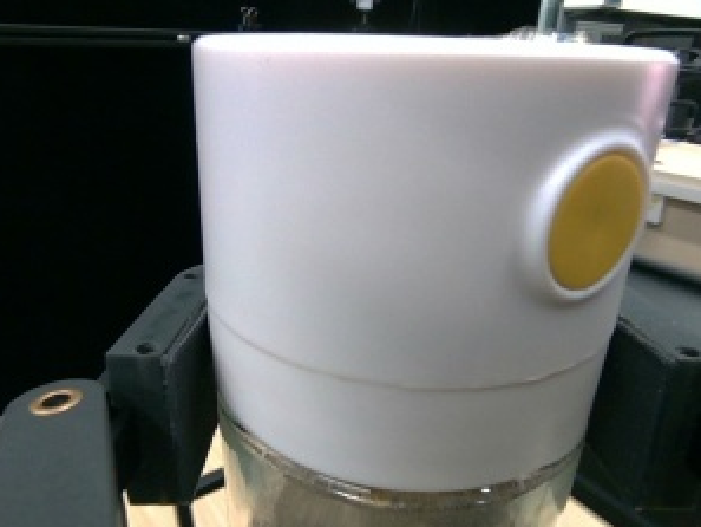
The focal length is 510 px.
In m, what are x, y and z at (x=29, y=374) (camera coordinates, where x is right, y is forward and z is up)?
(-0.789, 1.236, -0.273)

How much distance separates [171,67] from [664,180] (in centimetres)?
130.7

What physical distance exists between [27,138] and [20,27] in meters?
0.219

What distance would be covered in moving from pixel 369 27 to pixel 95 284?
970 mm

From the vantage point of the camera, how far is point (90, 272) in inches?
48.59

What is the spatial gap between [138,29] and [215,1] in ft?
0.641

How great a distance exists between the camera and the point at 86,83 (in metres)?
1.098

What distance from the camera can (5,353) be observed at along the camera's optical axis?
1191 millimetres

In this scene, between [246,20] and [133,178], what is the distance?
0.469m

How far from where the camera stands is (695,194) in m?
1.339

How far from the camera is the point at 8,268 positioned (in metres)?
1.136

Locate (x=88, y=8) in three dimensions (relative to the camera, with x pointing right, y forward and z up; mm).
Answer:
(-551, 1057, 537)

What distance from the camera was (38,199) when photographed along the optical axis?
1123 millimetres

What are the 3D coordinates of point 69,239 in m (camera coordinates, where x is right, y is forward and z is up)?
(-0.659, 1.184, 0.055)

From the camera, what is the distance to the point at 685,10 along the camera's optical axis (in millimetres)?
4028

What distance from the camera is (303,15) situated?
4.280ft

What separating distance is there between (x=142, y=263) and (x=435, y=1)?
100.9 cm

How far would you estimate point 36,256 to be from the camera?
1158mm
